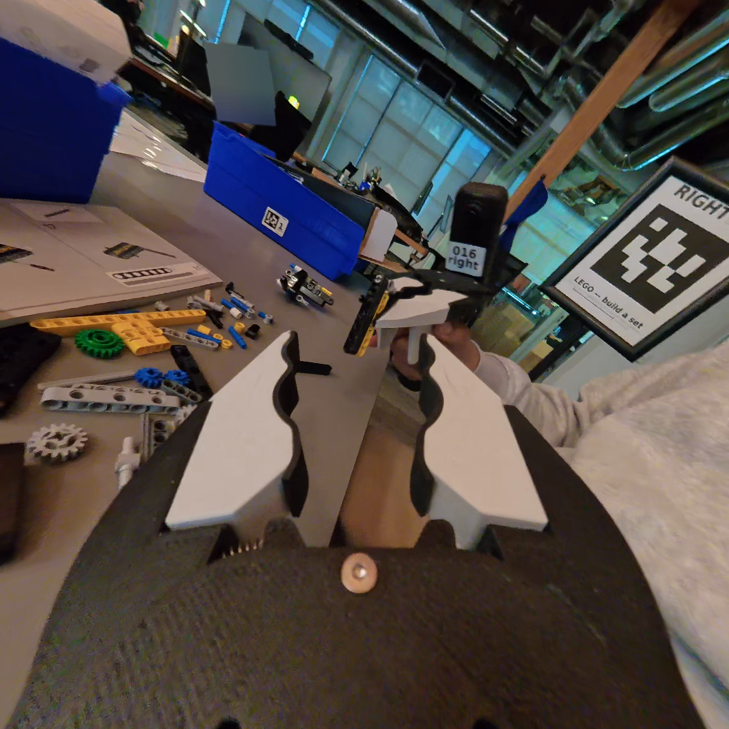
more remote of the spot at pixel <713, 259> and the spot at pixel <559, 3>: the spot at pixel <559, 3>
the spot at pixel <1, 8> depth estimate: 0.171 m
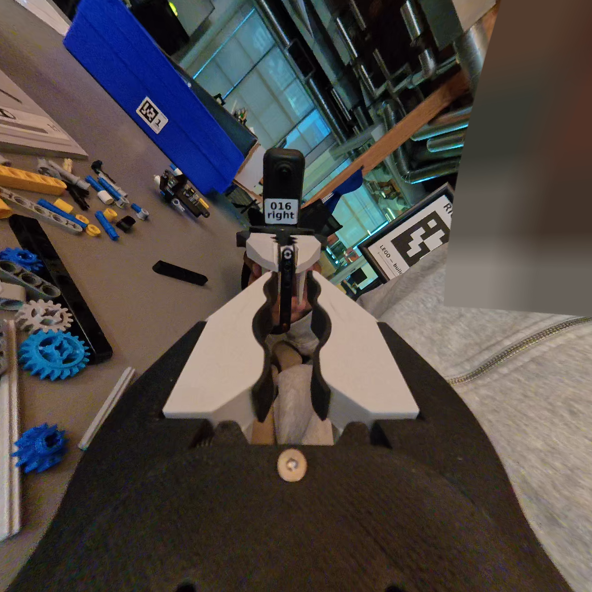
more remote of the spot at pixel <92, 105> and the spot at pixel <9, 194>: the spot at pixel <92, 105>
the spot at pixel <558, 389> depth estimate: 0.167 m
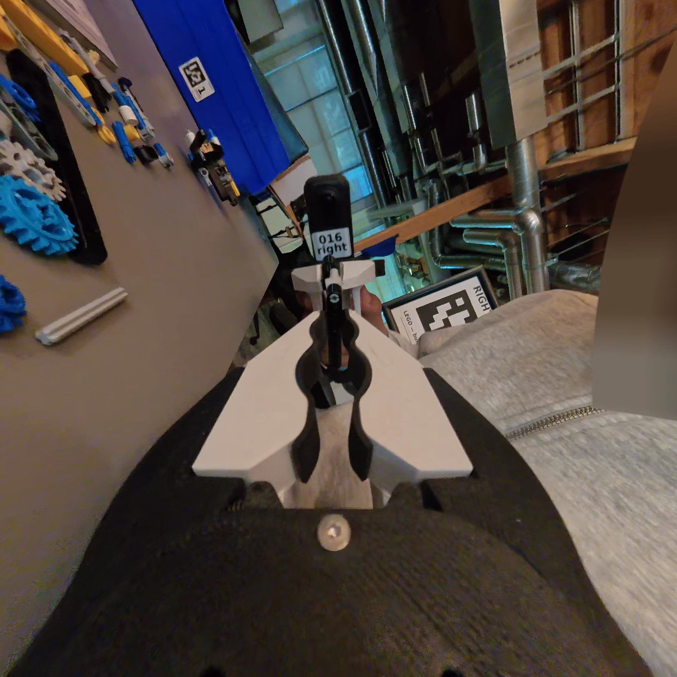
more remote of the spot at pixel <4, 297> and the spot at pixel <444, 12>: the spot at pixel <444, 12>
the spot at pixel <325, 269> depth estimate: 0.164 m
